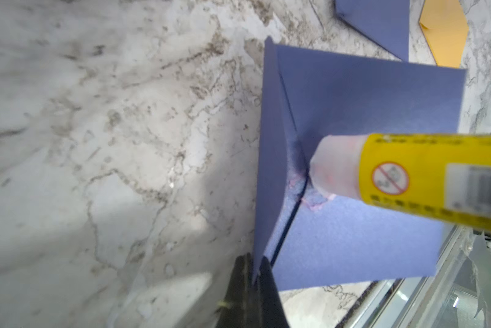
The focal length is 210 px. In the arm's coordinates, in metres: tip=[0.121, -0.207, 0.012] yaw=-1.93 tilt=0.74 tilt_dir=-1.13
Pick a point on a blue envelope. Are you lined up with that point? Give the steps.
Blue envelope: pixel (363, 240)
Spot straight below the gripper: (244, 261)
Error right in the image ≈ 0.067 m
Error up in the image ≈ 0.002 m
Image right, in the arm's axes = (cos(yaw), sin(yaw)) = (cos(-1.93), sin(-1.93)) = (-0.352, -0.936)
Image up, in the arm's axes = (-sin(yaw), cos(yaw)) = (0.936, -0.352)
Move = error right * image right + error up * image up = 0.067 * (-0.352, -0.936) + 0.002 * (0.936, -0.352) = (-0.022, -0.063) m
Goal = tip + move = (0.121, -0.207) + (-0.022, -0.063) = (0.099, -0.270) m
Distance to move = sqrt((-0.022)^2 + (-0.063)^2) = 0.067 m
Lined up (within 0.02 m)? 0.067 >= 0.02, so no
